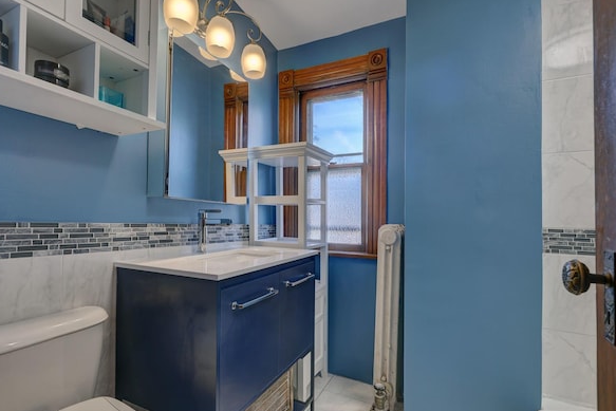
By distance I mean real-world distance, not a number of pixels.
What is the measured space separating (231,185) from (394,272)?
116 centimetres

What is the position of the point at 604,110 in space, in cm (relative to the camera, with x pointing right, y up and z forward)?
(50, 16, 50)

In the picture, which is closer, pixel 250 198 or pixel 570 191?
pixel 570 191

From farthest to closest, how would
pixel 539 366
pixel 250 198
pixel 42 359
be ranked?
pixel 250 198 → pixel 539 366 → pixel 42 359

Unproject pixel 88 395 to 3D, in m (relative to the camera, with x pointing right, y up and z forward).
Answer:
(-0.74, -0.64, 0.88)

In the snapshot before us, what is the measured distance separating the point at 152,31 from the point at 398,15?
1.63 m

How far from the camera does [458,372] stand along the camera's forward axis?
1.32m

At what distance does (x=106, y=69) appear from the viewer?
3.31 ft

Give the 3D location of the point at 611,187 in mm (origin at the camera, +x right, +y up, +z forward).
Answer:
(495, 29, 478)

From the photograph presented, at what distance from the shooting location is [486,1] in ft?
4.40

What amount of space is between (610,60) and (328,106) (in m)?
1.90

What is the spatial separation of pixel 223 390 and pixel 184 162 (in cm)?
104

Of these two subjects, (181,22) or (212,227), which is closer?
(181,22)

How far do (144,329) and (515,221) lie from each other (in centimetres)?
161

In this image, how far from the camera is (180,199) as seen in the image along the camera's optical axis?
136cm

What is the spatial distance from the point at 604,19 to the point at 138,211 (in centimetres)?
146

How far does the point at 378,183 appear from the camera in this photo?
2.00 m

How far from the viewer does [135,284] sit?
1.03 m

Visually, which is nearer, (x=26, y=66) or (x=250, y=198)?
(x=26, y=66)

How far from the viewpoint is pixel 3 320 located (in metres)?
0.78

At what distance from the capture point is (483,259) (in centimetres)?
131

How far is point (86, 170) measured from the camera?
3.29 feet

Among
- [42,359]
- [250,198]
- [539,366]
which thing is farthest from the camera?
[250,198]
